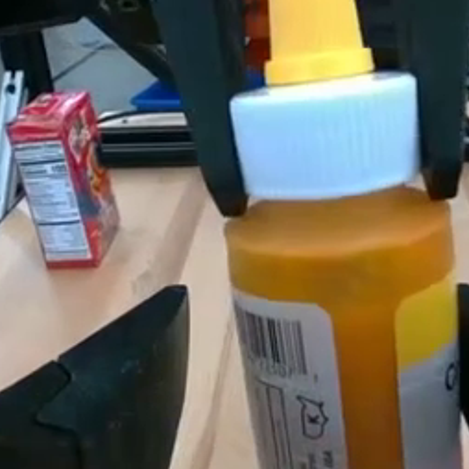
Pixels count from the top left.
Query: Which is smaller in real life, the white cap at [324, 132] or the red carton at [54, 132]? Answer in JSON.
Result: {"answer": "white cap"}
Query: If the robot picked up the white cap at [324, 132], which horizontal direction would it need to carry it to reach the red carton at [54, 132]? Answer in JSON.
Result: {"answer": "left"}
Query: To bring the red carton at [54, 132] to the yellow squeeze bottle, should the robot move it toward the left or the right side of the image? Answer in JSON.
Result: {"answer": "right"}
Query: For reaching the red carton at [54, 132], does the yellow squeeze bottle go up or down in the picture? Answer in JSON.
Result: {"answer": "up"}
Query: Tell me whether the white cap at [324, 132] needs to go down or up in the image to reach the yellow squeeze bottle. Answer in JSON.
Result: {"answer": "down"}
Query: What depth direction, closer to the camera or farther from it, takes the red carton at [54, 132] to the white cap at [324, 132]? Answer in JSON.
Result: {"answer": "closer"}
